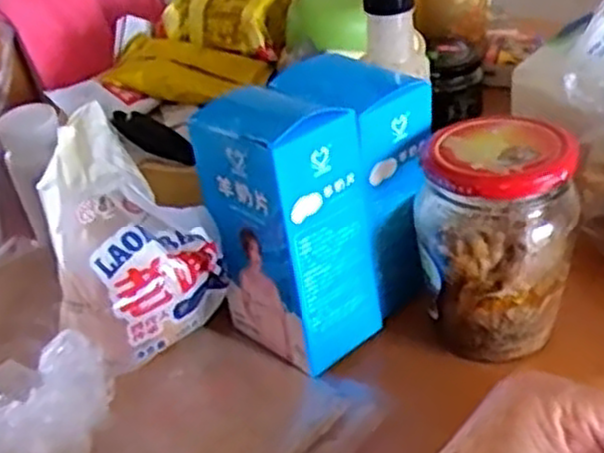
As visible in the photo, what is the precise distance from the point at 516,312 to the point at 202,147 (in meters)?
0.204

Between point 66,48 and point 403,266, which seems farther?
point 66,48

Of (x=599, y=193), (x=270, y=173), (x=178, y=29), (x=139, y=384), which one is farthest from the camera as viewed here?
(x=178, y=29)

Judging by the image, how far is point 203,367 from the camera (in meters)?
0.508

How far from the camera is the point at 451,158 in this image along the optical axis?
1.439 ft

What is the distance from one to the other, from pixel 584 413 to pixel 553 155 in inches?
8.08

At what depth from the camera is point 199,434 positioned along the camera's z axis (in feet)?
1.517

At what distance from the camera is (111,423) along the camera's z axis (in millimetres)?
441

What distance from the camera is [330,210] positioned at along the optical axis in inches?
17.45

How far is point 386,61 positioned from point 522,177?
139 millimetres

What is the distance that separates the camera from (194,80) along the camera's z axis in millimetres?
613

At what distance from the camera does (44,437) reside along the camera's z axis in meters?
0.416

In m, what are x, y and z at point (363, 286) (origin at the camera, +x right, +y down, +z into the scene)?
(0.038, 0.037, 0.484)

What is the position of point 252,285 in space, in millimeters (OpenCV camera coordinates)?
(-31, 37, 495)

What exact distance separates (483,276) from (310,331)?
10.4cm

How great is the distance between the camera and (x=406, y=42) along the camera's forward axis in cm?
50.4

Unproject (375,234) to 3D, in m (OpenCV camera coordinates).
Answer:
(0.044, 0.005, 0.476)

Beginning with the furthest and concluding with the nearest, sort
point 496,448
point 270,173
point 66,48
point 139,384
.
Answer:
point 66,48
point 139,384
point 270,173
point 496,448

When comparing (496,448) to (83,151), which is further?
(83,151)

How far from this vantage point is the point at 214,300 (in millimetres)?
503

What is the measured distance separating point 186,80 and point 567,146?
0.303 meters

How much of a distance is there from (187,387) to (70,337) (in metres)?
0.093

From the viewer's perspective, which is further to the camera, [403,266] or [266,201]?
[403,266]
